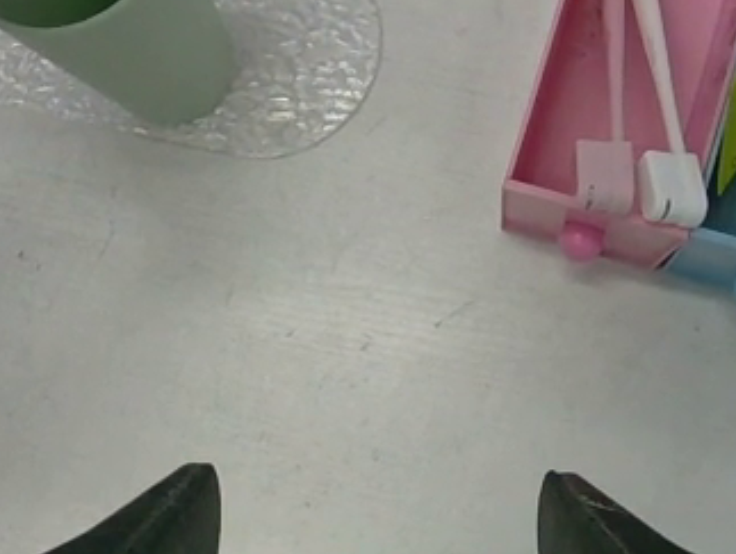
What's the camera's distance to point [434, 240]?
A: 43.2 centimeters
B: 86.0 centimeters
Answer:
A
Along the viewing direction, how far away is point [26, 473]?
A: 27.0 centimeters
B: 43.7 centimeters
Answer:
B
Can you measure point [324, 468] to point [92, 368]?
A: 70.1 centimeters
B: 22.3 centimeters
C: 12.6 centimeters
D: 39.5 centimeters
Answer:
C
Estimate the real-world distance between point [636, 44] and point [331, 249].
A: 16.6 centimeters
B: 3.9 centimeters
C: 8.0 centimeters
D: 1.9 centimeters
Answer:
A
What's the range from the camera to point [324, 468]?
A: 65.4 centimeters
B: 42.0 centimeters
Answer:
B
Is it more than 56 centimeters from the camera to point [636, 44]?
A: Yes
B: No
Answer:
B
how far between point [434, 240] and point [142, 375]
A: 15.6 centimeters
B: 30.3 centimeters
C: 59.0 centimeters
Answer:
A
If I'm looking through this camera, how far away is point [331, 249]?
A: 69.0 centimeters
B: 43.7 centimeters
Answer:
B
